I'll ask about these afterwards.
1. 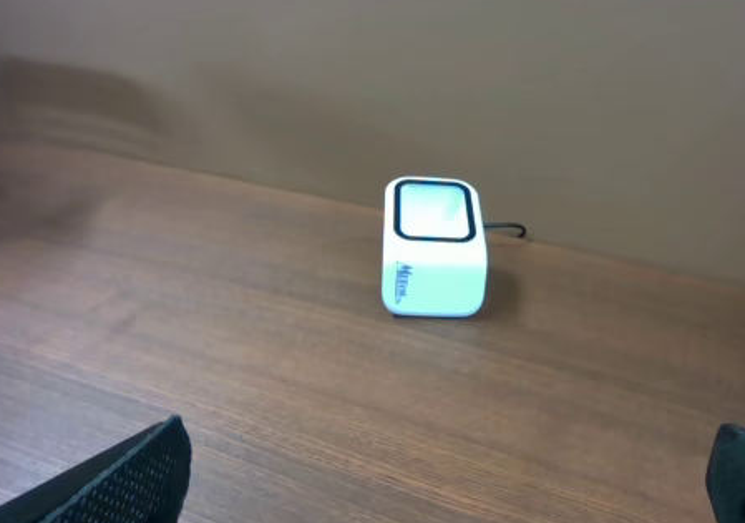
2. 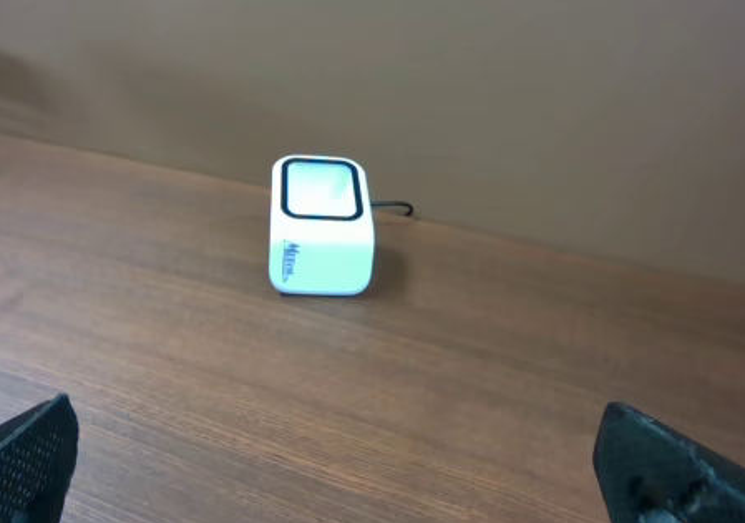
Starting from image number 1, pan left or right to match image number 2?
Right
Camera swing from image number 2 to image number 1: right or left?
Left
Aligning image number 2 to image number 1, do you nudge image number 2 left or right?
Right
